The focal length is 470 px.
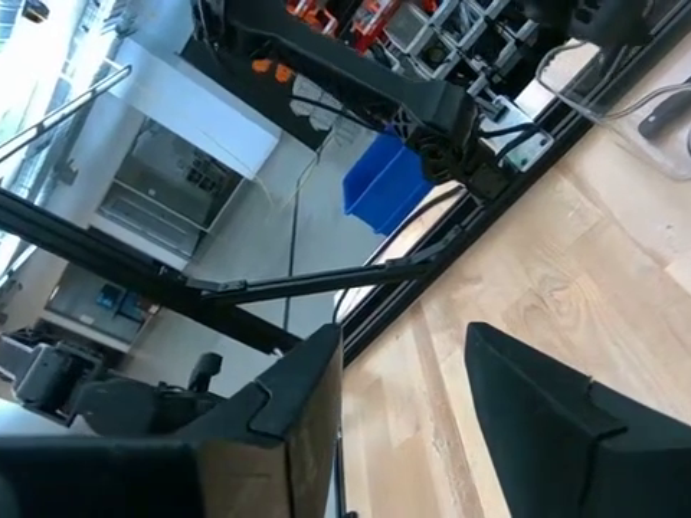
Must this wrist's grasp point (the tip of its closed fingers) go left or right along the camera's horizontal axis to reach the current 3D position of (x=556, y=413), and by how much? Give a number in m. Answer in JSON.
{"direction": "right", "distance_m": 0.017}

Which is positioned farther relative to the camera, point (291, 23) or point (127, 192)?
point (127, 192)

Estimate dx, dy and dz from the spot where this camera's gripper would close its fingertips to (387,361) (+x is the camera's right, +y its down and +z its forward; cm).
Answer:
(4.3, 11.8, 50.8)

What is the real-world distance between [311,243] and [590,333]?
11.416ft

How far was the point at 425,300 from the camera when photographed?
61.3cm

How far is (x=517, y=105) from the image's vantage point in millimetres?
638

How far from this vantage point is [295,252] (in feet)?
13.329

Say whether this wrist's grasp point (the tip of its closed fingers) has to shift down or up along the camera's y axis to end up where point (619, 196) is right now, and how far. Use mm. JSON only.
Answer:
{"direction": "up", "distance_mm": 79}

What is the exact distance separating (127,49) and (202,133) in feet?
3.566

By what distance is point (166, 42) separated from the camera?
4.876 metres

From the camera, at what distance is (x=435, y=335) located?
1.837 ft

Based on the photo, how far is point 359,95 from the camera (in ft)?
1.677

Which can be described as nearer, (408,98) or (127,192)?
(408,98)

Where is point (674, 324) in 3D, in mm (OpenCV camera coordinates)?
(242, 48, 333)

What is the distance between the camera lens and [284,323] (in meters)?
3.534

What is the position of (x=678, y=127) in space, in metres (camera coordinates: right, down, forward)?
(0.305, -0.120, 0.413)

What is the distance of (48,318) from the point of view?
17.158 feet

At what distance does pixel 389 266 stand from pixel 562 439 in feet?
1.803

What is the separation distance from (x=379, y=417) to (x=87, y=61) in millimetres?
5313

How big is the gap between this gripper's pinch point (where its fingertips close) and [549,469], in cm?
4.6

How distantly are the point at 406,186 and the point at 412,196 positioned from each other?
0.064m

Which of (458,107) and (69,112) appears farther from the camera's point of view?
(69,112)

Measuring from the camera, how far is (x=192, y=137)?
528.5cm

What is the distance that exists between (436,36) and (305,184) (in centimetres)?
314.6

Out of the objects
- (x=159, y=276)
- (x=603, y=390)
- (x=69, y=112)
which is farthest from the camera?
(x=69, y=112)

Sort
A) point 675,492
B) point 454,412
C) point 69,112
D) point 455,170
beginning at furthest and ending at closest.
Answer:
1. point 69,112
2. point 455,170
3. point 454,412
4. point 675,492

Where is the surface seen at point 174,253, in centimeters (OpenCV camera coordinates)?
(-205.7, -6.0, 566.0)
